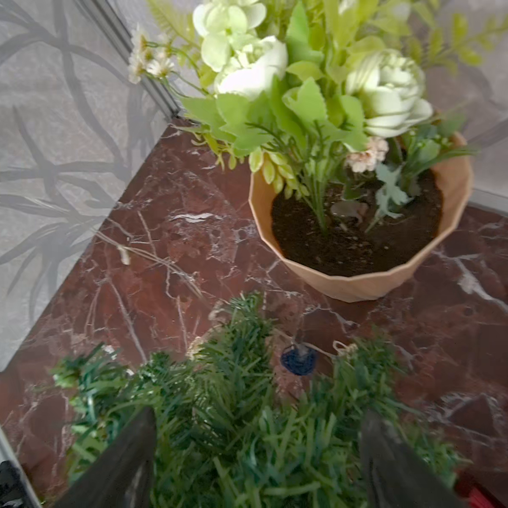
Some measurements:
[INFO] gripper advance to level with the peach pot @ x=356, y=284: 6.2 in
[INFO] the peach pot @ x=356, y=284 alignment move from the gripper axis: right by 3.5 in, down by 1.9 in
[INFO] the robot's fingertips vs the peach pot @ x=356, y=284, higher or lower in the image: lower
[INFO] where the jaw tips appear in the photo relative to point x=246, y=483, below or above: above
